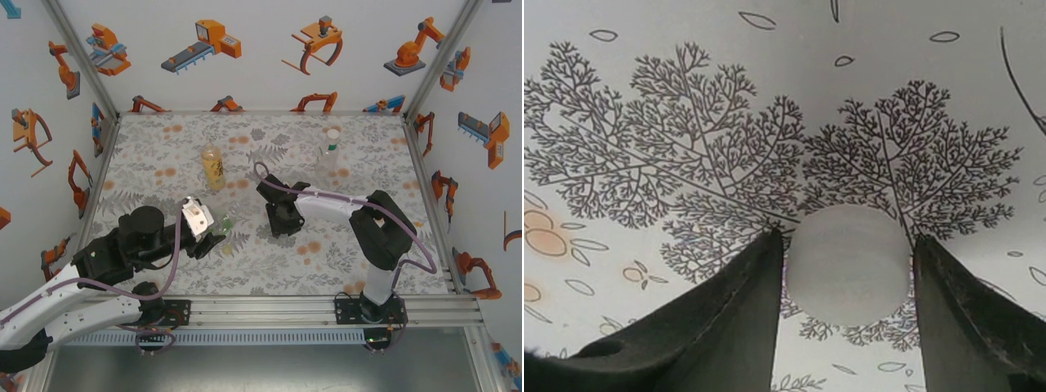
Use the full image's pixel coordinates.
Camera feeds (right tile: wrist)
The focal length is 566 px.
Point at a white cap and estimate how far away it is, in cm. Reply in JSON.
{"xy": [848, 280], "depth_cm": 13.8}
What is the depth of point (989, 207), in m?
0.141
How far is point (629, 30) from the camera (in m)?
0.117
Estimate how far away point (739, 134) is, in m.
0.131
